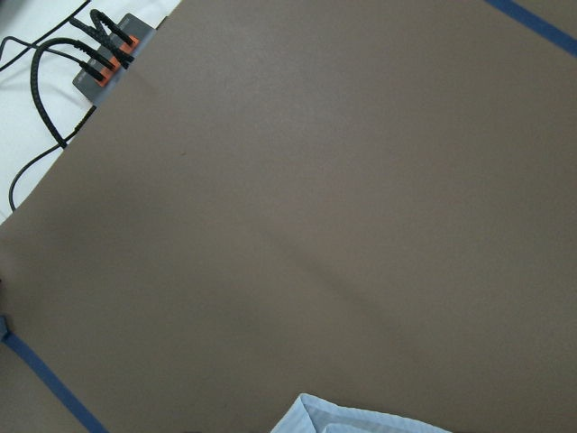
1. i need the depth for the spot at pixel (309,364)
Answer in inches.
10.7 inches
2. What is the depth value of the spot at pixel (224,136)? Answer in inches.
11.9 inches
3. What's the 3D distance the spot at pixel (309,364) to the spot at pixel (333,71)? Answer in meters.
0.201 meters
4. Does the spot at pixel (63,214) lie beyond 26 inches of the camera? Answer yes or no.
no
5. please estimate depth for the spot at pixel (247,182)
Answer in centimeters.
29.4 centimeters
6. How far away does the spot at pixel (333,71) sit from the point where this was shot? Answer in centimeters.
29.5 centimeters
